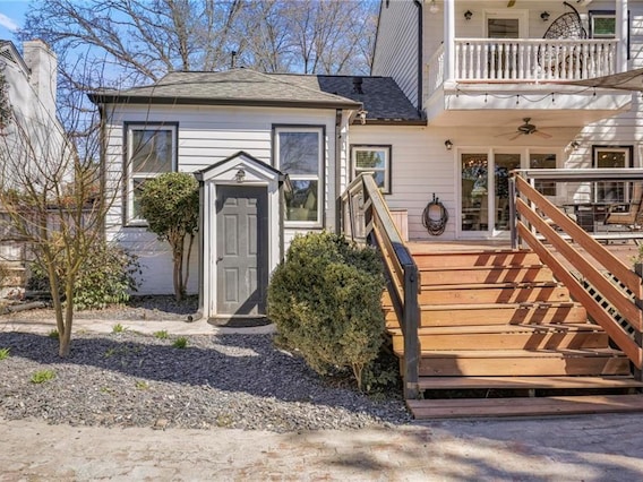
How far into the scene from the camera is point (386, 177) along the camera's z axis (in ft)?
32.9

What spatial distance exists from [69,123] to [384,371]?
3993 mm

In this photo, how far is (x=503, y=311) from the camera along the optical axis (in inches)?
194

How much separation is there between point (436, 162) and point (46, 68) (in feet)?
42.4

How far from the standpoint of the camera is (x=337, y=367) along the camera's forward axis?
4119 mm

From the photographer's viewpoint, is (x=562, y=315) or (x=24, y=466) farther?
(x=562, y=315)

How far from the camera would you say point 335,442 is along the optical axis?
10.7 ft

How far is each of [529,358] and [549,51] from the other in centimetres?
712

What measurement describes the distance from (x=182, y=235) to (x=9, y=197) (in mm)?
3360

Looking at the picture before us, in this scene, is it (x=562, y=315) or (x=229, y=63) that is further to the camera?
(x=229, y=63)

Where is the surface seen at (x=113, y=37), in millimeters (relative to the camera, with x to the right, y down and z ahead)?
(-7882, -7706, 17893)

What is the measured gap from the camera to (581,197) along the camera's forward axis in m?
10.4

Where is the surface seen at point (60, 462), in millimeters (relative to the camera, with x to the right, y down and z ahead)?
(-1621, 1374, 2926)

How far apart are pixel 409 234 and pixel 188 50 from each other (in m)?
12.8

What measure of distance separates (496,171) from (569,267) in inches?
199

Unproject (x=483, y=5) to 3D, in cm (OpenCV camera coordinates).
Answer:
(356, -518, 1043)

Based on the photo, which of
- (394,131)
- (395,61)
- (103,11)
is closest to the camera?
(394,131)

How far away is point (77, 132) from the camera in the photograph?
4734 mm

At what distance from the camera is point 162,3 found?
1794 centimetres

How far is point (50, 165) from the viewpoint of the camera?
4.85 meters

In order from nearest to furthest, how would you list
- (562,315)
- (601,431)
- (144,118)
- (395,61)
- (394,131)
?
(601,431), (562,315), (144,118), (394,131), (395,61)

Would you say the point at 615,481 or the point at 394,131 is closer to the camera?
the point at 615,481

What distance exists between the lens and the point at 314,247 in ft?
14.1
